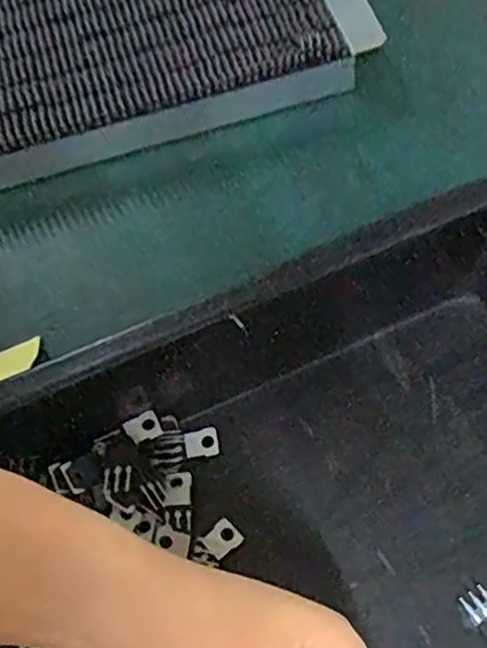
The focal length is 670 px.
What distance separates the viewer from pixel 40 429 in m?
0.316

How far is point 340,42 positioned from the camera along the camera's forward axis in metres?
0.476

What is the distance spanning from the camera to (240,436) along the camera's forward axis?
1.156ft

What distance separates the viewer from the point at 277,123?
18.99 inches

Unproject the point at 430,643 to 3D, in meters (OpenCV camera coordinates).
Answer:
(0.088, 0.151, 0.291)

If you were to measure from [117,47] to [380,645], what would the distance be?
1.353 feet

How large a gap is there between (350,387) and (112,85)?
257 millimetres

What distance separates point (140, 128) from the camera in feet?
1.548

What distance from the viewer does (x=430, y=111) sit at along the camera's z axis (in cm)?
47.4

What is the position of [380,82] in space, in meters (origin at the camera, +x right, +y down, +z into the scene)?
(0.093, -0.155, 0.487)

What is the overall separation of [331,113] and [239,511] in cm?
28.6

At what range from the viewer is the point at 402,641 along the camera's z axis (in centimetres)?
29.4

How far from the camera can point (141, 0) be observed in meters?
0.518

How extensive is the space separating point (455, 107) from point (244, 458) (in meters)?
0.282

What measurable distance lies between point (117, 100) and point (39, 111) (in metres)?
0.049

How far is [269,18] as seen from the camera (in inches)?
19.48

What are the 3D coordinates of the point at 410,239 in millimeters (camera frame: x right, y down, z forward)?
(82, -37, 337)
